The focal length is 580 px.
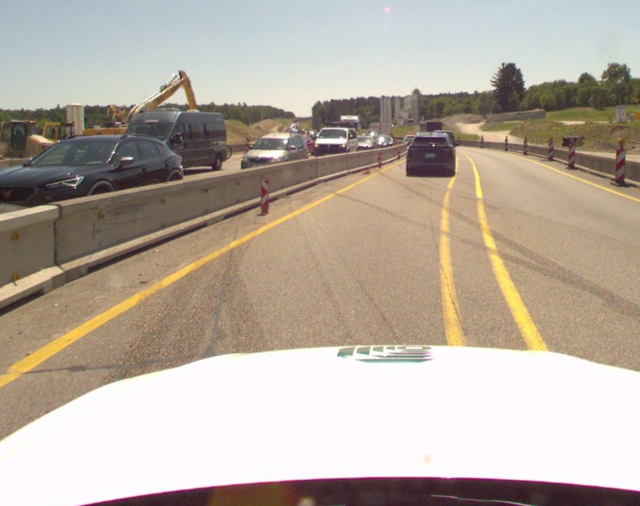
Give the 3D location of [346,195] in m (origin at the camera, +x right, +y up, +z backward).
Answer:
(0.68, 1.41, -14.27)

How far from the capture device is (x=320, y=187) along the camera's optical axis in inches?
637

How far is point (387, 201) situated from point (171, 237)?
18.4ft

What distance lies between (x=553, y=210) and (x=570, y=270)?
529cm

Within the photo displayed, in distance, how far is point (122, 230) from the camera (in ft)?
24.5

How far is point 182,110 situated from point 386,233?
1607cm

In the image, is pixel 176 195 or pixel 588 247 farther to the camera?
pixel 176 195

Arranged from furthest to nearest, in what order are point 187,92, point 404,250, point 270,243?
point 187,92 > point 270,243 > point 404,250

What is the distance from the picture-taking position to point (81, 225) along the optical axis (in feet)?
21.9

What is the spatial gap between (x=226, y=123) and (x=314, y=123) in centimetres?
5281

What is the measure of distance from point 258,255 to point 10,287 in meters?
2.71

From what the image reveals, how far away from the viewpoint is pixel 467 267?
654 cm

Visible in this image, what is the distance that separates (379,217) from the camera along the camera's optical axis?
1060cm

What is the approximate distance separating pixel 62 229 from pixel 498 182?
14.1m

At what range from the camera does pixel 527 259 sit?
272 inches

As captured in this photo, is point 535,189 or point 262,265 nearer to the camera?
point 262,265

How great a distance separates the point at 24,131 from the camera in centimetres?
3228

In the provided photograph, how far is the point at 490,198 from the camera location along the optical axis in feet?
43.1

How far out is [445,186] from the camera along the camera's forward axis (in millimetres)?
16099

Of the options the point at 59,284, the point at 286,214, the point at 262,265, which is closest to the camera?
the point at 59,284

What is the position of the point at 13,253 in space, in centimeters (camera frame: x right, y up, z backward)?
(-275, 4, -567)

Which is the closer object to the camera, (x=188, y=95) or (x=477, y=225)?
(x=477, y=225)

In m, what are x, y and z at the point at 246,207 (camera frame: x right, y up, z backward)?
(-1.41, 0.91, -11.68)
